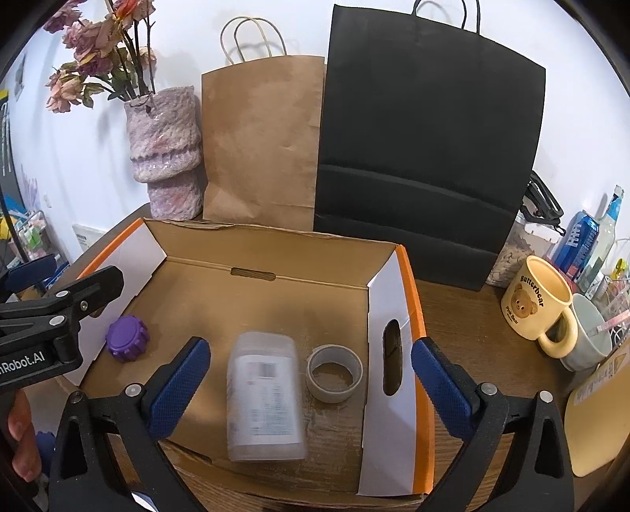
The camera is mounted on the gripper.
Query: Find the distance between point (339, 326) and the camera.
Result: About 24 cm.
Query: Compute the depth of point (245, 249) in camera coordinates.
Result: About 27 cm.
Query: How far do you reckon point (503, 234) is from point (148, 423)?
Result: About 35 cm.
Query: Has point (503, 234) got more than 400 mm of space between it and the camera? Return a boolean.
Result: False
